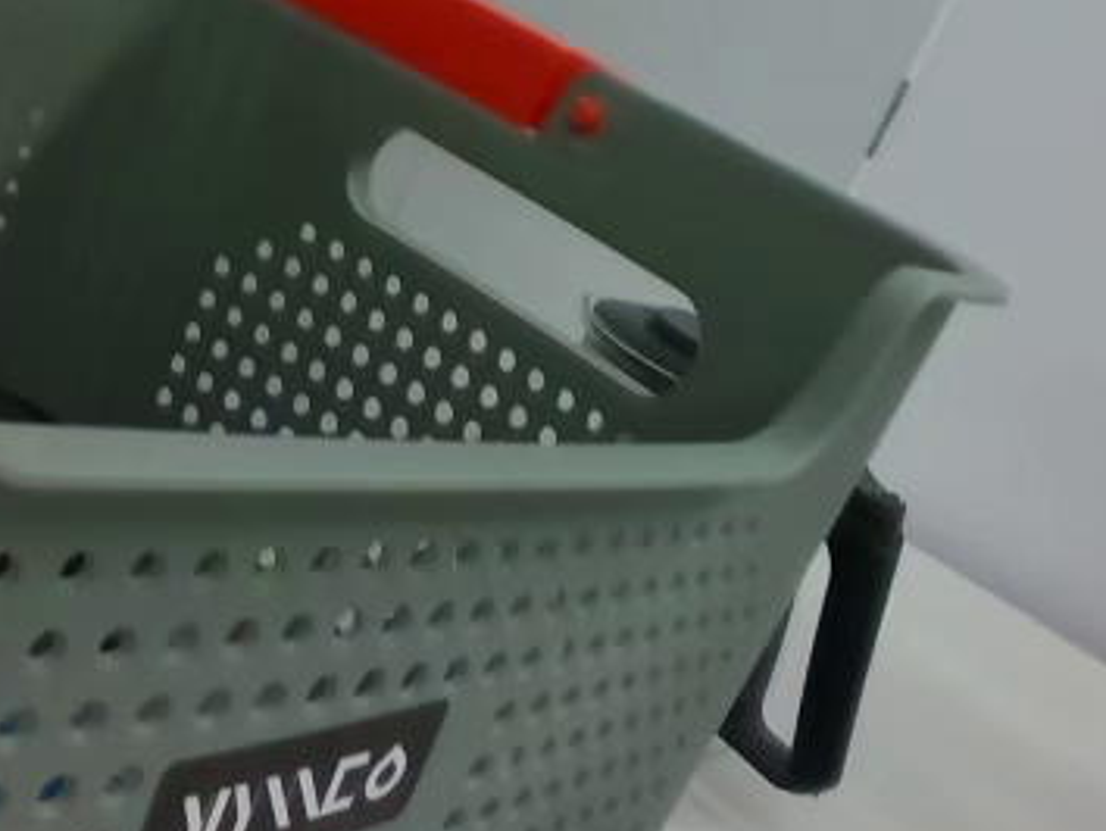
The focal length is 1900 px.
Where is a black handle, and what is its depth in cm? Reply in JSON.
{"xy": [866, 538], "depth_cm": 54.2}
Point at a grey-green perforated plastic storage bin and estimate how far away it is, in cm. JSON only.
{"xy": [160, 716], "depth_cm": 23.5}
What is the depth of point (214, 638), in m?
0.235
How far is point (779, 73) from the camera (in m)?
0.848
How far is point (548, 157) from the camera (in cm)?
46.5
